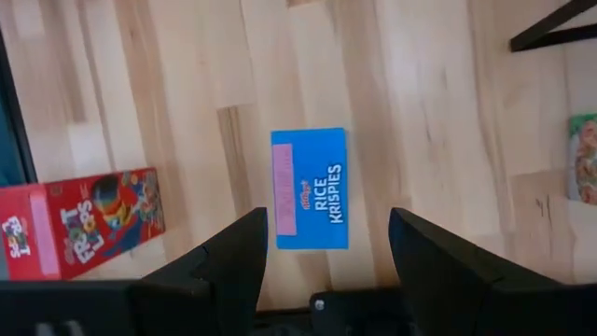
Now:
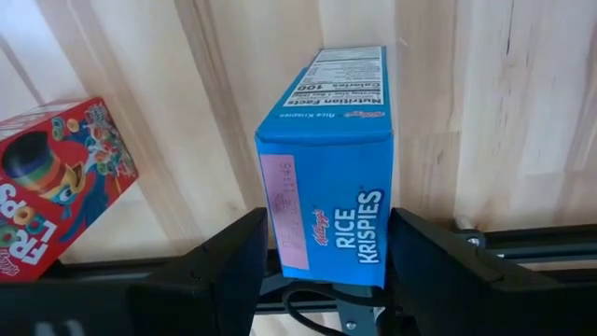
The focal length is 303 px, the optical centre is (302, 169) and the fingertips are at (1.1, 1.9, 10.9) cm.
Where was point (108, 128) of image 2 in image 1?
[154, 189]
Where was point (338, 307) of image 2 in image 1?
out of view
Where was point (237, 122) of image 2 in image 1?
[246, 192]
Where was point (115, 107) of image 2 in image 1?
[162, 177]
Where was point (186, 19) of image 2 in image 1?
[222, 122]
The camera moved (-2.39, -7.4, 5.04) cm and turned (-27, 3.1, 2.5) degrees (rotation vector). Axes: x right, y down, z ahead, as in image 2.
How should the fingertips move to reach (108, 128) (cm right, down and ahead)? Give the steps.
Match in image 1: (154, 189)
Lens distortion: small
Without the rotation = (154, 189) rotated by (27, -3.1, -2.5) degrees = (117, 45)
Shift in y = 45 − 128 = -83 px
Pixels from centre = 45 − 169 = -124 px
Depth = (focal length × move down − pixels from centre × move ahead) / shift = (303 × (-7.4) − (-124) × 5.04) / (-83) = (-2242.2 − (-624.96)) / (-83) = -1617.24 / (-83) = 19.5 cm
Right of the camera = (x − centre x) × depth / focal length = (108 − 302) × 19.5 / 303 = -12.5 cm
Down from the camera = (y − centre y) × depth / focal length = (128 − 169) × 19.5 / 303 = -2.6 cm
From the fingertips = (right, down, depth) − fingertips = (-12.5, -2.6, 19.5) − (1.1, 1.9, 10.9) = (-13.6, -4.5, 8.6) cm
Between the fingers? no
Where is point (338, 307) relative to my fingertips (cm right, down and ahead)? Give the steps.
Match in image 1: out of view, so can't triangulate
Depth ≈ 25.3 cm
Right of the camera = (x − centre x) × depth / focal length = (338 − 302) × 25.3 / 303 = 3.0 cm
Down from the camera = (y − centre y) × depth / focal length = (307 − 169) × 25.3 / 303 = 11.5 cm
From the fingertips = (right, down, depth) − fingertips = (3.0, 11.5, 25.3) − (1.1, 1.9, 10.9) = (1.9, 9.6, 14.4) cm
Between the fingers? no
